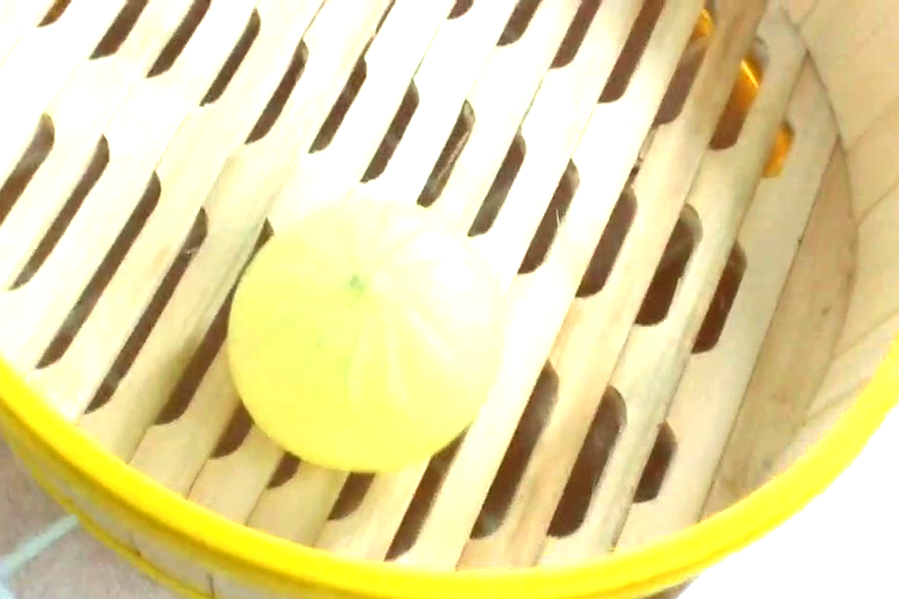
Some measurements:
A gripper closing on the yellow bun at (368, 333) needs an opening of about 6 cm.
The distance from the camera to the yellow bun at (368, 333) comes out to 19 cm.
